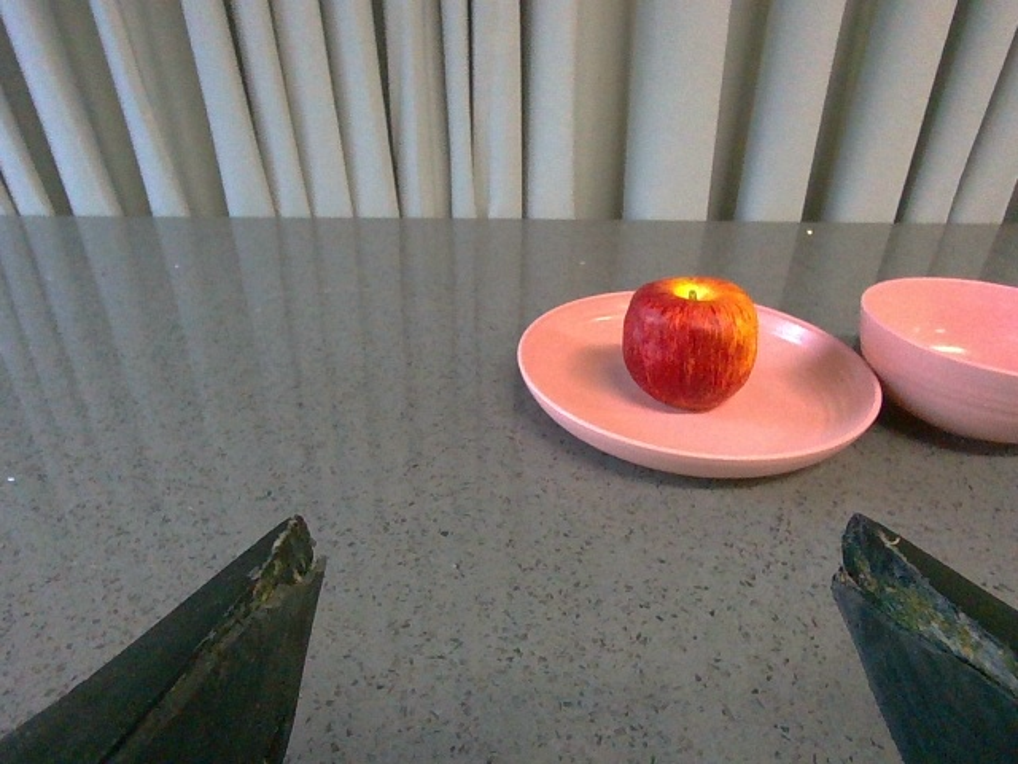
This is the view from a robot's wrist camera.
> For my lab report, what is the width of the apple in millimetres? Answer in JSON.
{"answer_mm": 68}
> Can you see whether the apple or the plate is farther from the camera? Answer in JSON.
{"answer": "plate"}
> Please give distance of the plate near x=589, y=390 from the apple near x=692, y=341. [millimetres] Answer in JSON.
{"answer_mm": 75}
